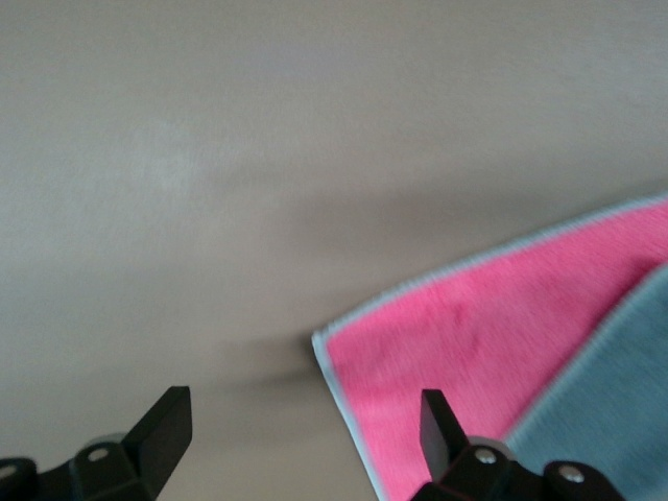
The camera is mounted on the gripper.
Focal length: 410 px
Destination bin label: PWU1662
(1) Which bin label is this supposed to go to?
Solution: PWU1662
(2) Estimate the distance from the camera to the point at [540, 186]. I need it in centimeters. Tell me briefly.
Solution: 19.1 centimeters or so.
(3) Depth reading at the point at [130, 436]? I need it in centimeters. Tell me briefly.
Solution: That's 11.6 centimeters.
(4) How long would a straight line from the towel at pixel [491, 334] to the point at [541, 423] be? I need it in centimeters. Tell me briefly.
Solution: About 5.4 centimeters.
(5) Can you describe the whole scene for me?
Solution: A pink cloth with a light blue edge lies on a plain greyish surface at the right, with a blue section overlapping the pink. Two black gripper fingers with visible screws come in from the bottom of the frame. The rest of the surface looks empty.
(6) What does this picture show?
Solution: A robot gripper's black fingers are over a plain grey surface with a pink and blue cloth on it.
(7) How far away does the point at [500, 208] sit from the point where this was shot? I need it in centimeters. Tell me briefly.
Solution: It's 19.3 centimeters away.
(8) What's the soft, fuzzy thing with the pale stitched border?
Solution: It's a cloth, like a small towel.
